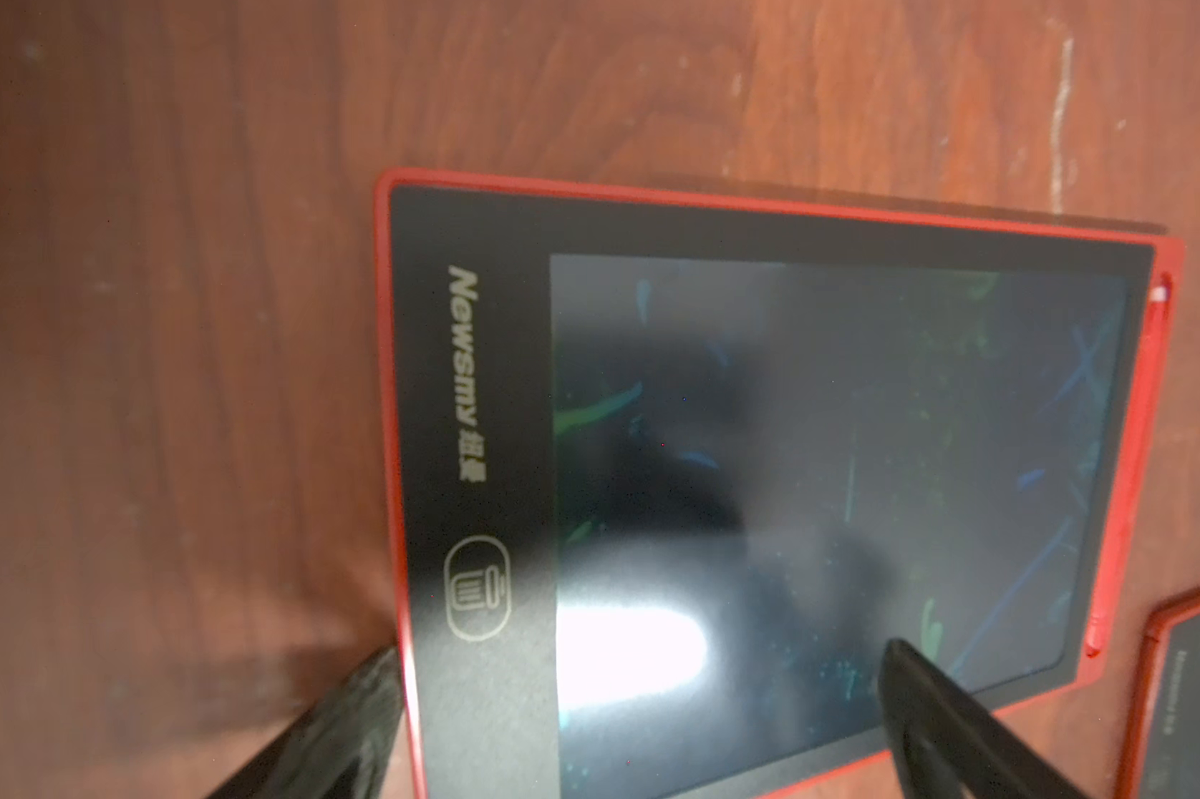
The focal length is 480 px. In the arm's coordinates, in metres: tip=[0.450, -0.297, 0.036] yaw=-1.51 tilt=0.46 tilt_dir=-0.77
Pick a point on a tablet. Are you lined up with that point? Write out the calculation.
Tablet: pixel (763, 435)
Where the gripper would land: (637, 635)
Offset right in the image ≈ 0.028 m
Offset up in the image ≈ 0.037 m
Image right, in the arm's axes = (cos(yaw), sin(yaw)) = (cos(-1.51), sin(-1.51)) = (0.061, -0.998)
Image up, in the arm's axes = (-sin(yaw), cos(yaw)) = (0.998, 0.061)
Move = offset right × image right + offset up × image up = 0.028 × (0.061, -0.998) + 0.037 × (0.998, 0.061) = (0.039, -0.026) m
New position = tip + move = (0.450, -0.297) + (0.039, -0.026) = (0.489, -0.323) m
Length of the move = √(0.039² + (-0.026)²) = 0.047 m
Lined up (within 0.02 m)? 0.047 ≥ 0.02, so no
